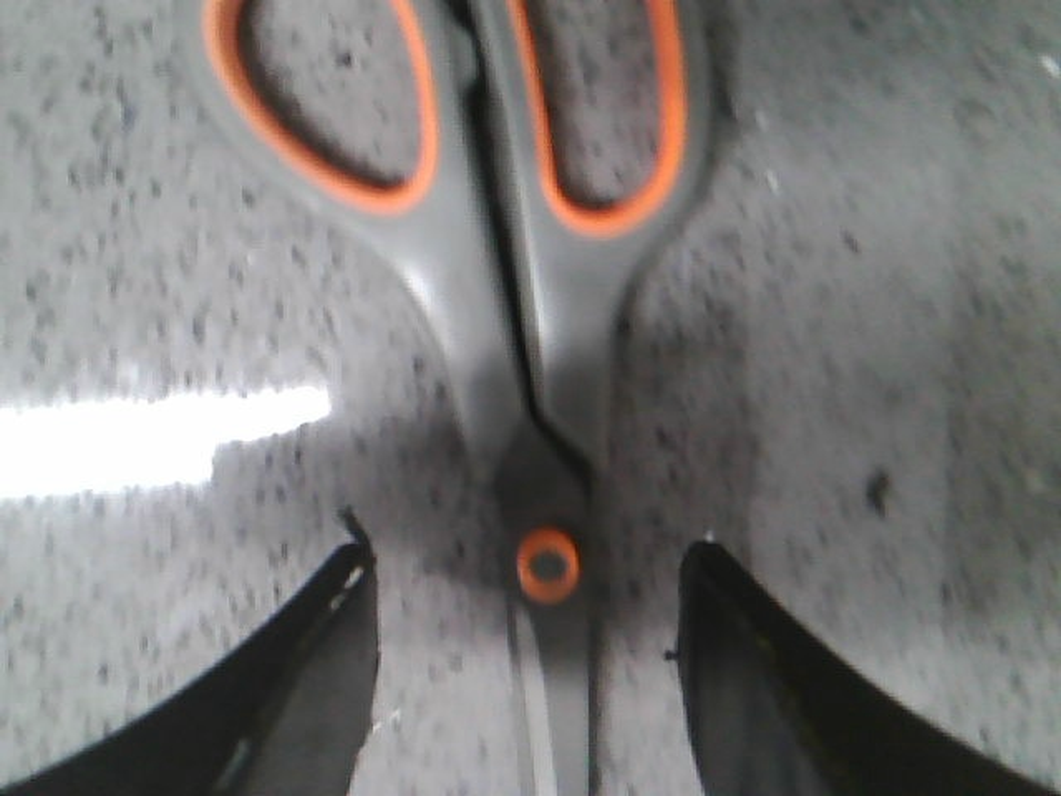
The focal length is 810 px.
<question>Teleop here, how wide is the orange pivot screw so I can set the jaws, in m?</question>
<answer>0.010 m</answer>
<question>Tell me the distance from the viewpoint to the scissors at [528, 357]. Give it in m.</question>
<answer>0.134 m</answer>
